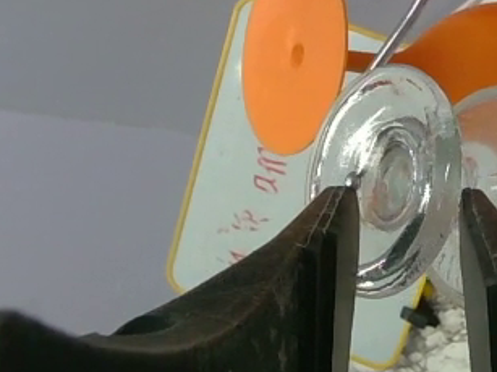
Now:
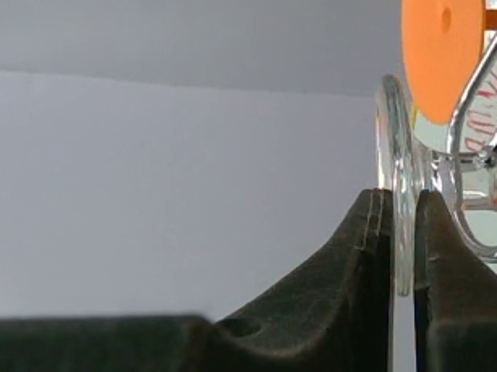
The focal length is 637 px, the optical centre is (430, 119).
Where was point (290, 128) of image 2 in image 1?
[41, 158]
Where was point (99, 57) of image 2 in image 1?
out of view
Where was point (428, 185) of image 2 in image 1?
moved
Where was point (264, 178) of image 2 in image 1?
[2, 215]
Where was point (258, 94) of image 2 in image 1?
[2, 117]
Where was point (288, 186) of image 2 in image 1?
[33, 225]
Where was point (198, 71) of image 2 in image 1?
out of view
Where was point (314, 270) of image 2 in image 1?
on the gripper
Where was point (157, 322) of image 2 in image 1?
on the gripper
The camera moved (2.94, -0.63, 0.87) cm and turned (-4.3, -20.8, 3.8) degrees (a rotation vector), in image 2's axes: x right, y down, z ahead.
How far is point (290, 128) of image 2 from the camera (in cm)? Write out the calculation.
Match in image 1: (41, 158)
Lens distortion: too large to triangulate
Depth ≈ 103.6 cm
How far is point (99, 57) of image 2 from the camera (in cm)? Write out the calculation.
Match in image 1: out of view, so can't triangulate
Depth ≈ 89.1 cm
